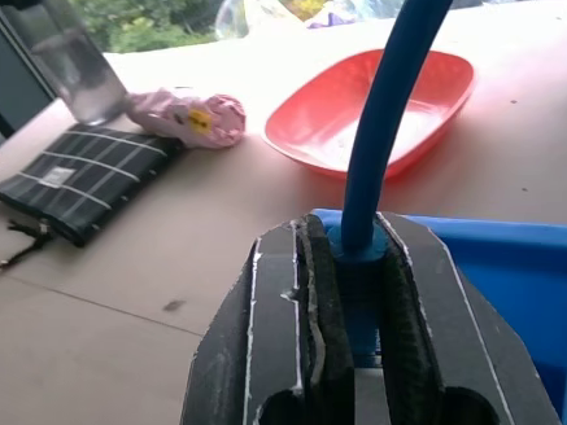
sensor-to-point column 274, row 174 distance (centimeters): 44
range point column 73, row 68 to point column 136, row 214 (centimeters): 19
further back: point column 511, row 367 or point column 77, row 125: point column 77, row 125
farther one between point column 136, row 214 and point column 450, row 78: point column 136, row 214
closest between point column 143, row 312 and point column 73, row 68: point column 143, row 312
